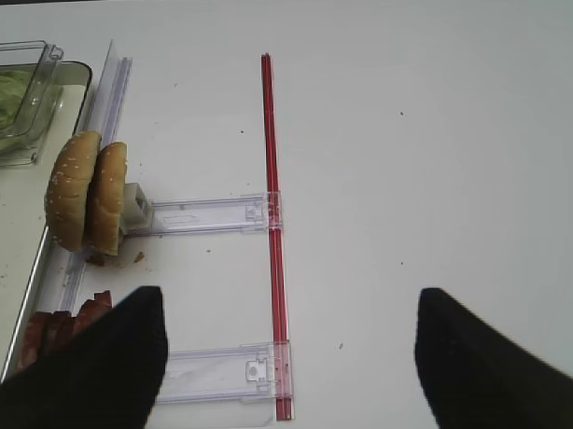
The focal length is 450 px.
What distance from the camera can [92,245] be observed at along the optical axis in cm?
33.0

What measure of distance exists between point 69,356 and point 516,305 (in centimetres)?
32.8

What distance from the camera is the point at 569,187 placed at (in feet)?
1.230

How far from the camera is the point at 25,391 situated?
0.073 meters

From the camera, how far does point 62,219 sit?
0.309m

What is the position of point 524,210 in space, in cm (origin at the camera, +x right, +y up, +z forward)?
(19.2, 0.4, 36.8)

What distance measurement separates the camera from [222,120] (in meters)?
0.434

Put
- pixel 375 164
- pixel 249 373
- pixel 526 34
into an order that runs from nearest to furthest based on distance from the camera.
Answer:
1. pixel 249 373
2. pixel 375 164
3. pixel 526 34

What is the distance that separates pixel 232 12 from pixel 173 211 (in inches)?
10.29

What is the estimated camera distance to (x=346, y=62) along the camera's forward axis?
0.463 metres

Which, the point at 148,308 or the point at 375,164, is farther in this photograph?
the point at 375,164

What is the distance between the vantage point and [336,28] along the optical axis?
0.490 metres

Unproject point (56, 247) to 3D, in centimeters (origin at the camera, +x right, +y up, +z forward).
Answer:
(-18.6, -2.7, 37.6)

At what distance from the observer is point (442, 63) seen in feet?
1.488

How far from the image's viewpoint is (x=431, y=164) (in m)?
0.395

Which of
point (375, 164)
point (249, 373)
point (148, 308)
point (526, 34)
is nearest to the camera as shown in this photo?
point (148, 308)

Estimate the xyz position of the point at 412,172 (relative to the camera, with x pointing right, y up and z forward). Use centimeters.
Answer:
(10.9, 3.7, 39.3)

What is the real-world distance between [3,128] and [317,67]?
29.0cm

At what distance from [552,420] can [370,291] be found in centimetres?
28.5

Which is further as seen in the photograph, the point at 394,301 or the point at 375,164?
the point at 375,164

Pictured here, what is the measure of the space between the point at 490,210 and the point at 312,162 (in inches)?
6.01

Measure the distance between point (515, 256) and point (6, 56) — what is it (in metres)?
0.491

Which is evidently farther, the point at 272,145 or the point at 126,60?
the point at 126,60
